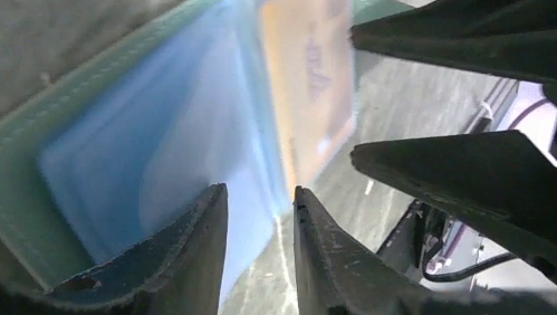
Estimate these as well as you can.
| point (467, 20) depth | 6 in |
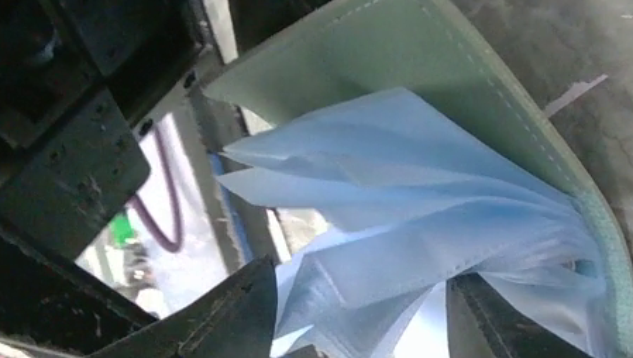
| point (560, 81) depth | 5 in |
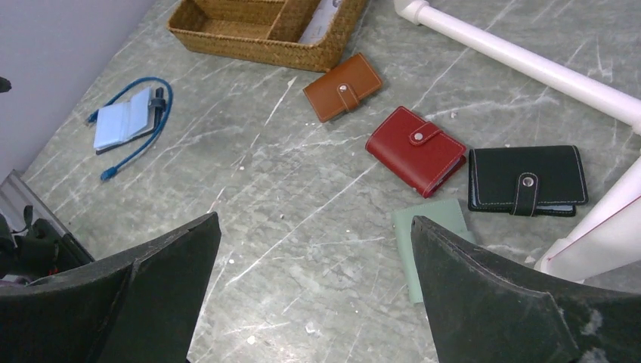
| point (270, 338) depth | 16 in |
